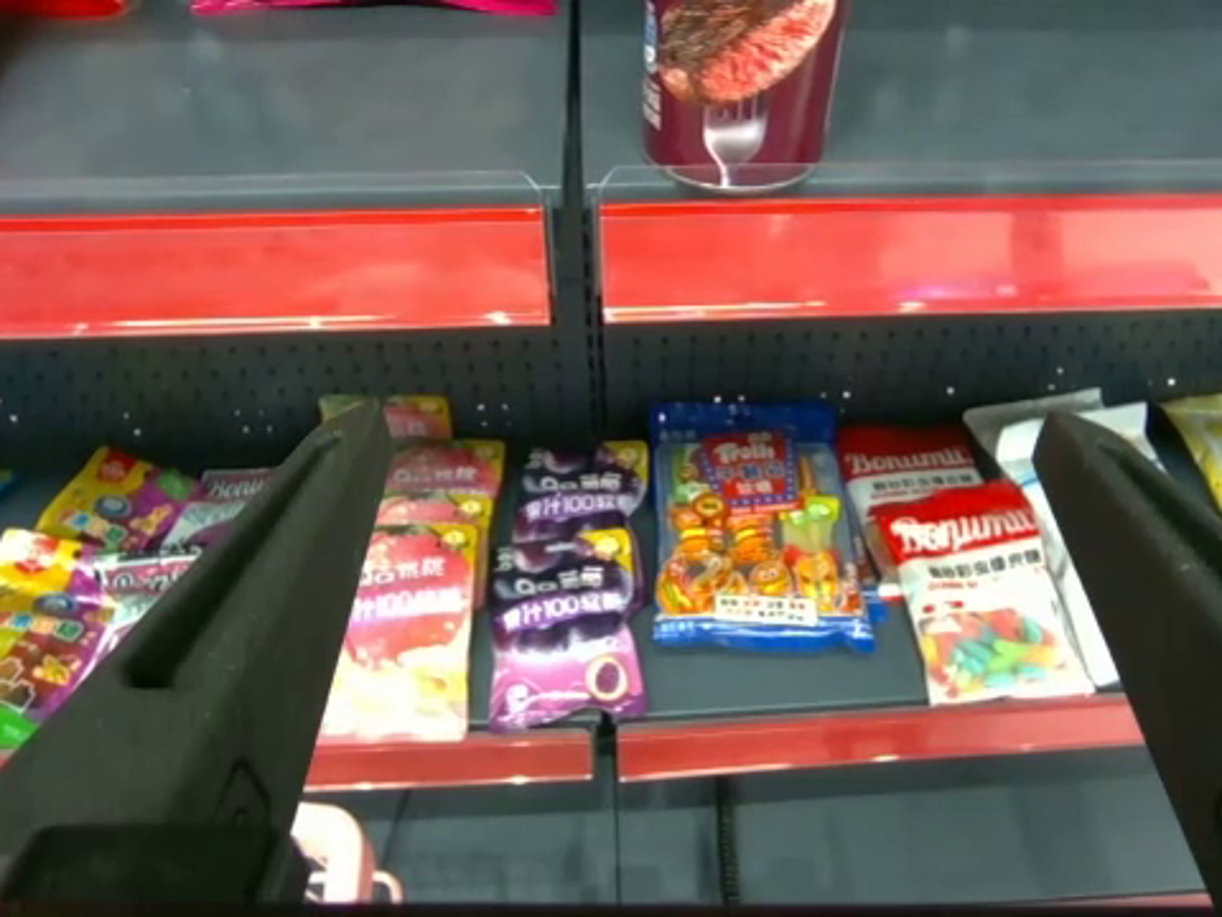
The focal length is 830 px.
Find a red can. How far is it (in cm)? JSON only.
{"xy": [739, 52], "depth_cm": 24.3}
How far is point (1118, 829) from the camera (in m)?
0.926
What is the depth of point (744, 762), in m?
0.595
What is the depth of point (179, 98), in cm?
31.7
